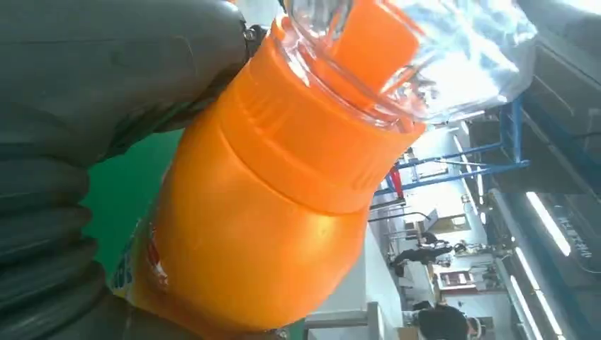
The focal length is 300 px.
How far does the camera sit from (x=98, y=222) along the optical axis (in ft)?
1.077

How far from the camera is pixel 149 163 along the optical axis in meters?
0.413

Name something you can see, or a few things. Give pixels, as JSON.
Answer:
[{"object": "bottle", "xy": [269, 234]}]

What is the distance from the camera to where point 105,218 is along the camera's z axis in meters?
0.337

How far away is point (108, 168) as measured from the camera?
1.168ft
